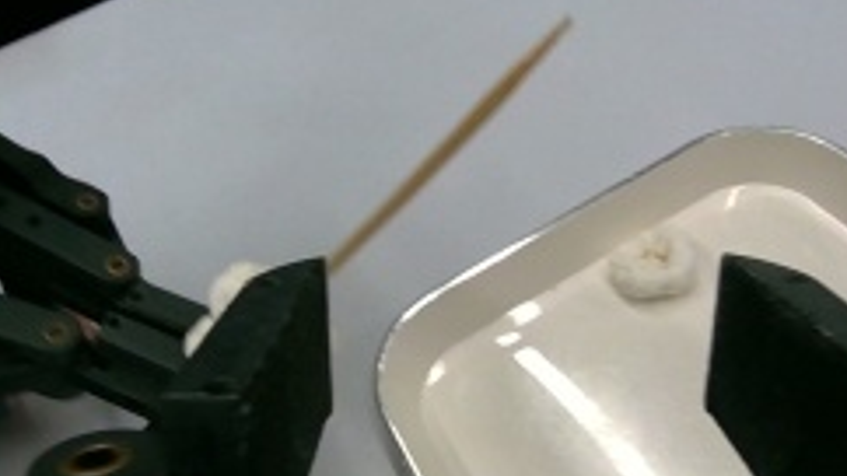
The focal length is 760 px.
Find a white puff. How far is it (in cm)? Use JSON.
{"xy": [652, 264], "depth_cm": 21.7}
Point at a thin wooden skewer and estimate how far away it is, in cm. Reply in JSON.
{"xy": [498, 96], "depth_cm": 30.3}
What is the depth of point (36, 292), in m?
0.18
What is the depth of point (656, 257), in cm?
21.8
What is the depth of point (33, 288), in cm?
18.2
